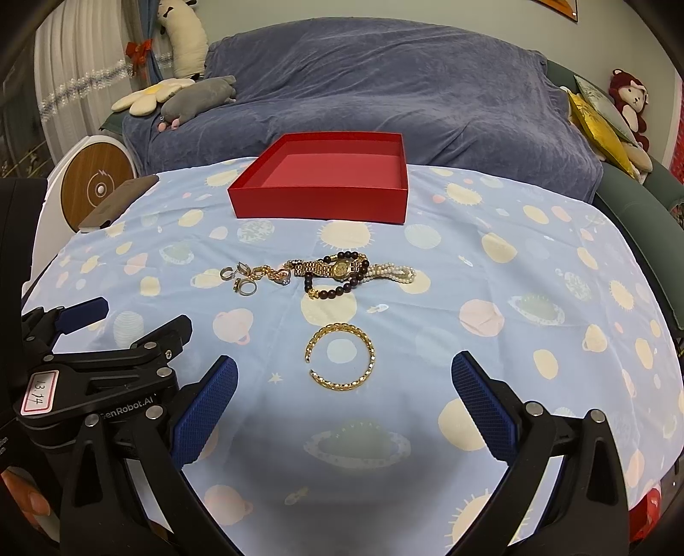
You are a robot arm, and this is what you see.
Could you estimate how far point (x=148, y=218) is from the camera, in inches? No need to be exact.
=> 15 in
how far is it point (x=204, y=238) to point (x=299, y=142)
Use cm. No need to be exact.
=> 29 cm
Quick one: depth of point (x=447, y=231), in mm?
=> 318 mm
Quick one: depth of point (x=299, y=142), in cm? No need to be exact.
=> 48 cm
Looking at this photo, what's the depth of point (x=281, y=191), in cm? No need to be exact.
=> 31 cm
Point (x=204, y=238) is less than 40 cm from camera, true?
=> yes
